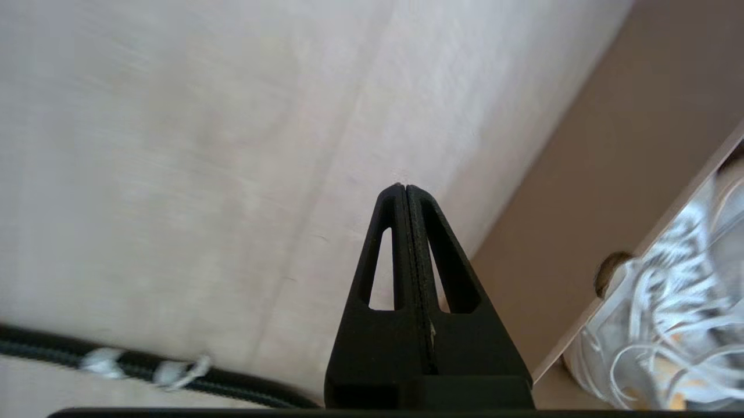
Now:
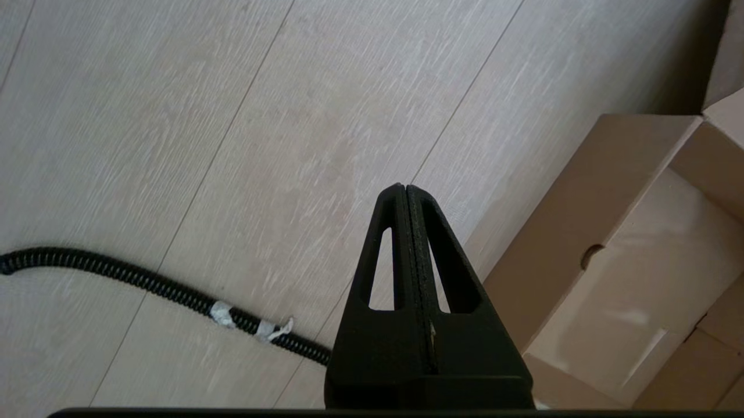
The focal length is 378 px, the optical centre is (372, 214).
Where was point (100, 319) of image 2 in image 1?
out of view
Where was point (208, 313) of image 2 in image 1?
[90, 366]
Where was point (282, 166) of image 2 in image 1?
[126, 163]
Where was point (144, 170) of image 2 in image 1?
out of view
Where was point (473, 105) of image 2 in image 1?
[407, 20]
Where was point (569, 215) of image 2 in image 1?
[577, 190]
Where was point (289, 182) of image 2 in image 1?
[144, 184]
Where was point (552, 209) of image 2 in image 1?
[550, 177]
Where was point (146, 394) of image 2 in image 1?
out of view
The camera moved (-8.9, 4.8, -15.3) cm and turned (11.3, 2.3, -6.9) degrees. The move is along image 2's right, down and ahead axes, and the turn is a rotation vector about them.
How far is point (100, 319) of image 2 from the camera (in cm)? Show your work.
Match in image 1: out of view, so can't triangulate
Estimated depth ≈ 45.6 cm
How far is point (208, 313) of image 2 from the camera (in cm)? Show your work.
Match in image 1: (90, 366)
Lens distortion: small
With the camera's turn undone = (90, 366) rotated by (-11.3, -2.3, 6.9) degrees = (12, 426)
Shift in x = 12 − 208 = -196 px
Pixels from centre = 12 − 372 = -360 px
Depth = (focal length × move right − pixels from centre × move ahead) ÷ shift = (378 × (-8.9) − (-360) × (-15.3)) ÷ (-196) = (-3364.2 − 5508) ÷ (-196) = -8872.2 ÷ (-196) = 45.3 cm
